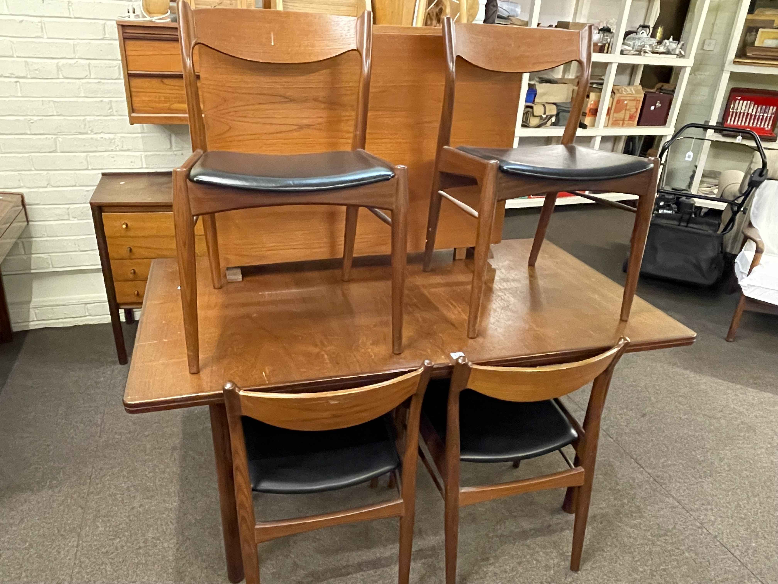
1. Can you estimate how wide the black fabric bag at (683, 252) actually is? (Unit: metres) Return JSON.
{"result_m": 0.39}
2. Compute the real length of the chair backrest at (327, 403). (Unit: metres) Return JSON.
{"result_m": 0.40}
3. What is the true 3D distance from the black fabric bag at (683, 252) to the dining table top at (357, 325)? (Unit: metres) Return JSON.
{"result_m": 2.19}
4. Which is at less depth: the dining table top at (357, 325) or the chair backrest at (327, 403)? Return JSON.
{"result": "chair backrest"}
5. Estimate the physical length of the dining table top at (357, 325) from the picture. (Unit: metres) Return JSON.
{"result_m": 1.47}
